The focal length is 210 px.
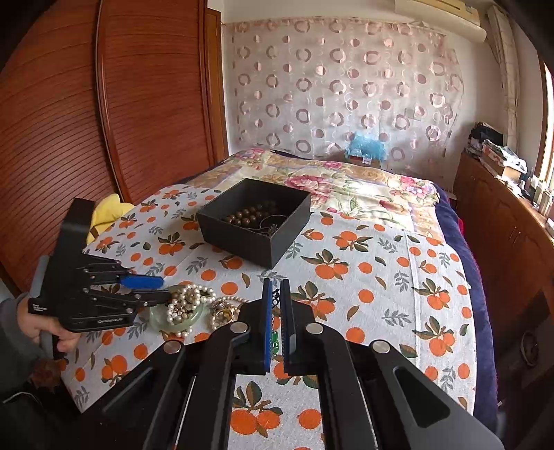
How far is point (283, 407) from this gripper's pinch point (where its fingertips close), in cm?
12.1

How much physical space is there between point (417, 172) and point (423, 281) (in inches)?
75.30

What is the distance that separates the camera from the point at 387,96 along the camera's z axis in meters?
1.409

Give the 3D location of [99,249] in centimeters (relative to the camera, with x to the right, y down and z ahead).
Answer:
(-35.1, 3.3, 31.7)

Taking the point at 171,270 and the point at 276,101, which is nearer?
the point at 171,270

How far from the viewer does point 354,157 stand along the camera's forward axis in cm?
168.2

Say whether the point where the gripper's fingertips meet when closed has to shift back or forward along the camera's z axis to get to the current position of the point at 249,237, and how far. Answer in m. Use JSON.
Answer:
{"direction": "forward", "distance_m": 0.132}

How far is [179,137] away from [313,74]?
4.481 feet

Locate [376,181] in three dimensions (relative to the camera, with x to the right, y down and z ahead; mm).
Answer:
(600, -308, 1145)

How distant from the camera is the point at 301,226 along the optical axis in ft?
1.092

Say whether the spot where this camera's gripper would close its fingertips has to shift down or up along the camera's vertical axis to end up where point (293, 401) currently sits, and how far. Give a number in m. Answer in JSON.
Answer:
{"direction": "down", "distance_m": 0.116}

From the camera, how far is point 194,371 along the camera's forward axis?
0.205 feet

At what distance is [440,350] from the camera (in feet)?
0.529

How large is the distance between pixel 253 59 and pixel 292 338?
7.738ft

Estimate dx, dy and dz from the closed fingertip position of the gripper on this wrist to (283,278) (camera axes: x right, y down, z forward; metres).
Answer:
(0.009, 0.021, 0.140)

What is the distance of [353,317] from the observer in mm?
217

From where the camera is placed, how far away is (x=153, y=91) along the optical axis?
29.98 inches

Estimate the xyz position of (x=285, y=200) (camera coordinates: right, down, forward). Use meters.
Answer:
(0.016, -0.055, 0.353)

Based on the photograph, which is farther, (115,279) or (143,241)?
(143,241)

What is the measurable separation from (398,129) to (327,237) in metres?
1.857

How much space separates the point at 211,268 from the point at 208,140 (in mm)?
1259

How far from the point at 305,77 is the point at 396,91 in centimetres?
84.8

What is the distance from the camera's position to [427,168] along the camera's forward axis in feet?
5.157

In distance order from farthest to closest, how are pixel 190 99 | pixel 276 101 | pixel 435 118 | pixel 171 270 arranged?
pixel 276 101, pixel 435 118, pixel 190 99, pixel 171 270

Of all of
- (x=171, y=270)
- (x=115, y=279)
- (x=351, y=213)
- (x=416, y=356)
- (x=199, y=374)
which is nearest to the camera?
(x=199, y=374)

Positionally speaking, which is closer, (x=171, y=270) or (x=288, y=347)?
(x=288, y=347)

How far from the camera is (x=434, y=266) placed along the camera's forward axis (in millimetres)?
263
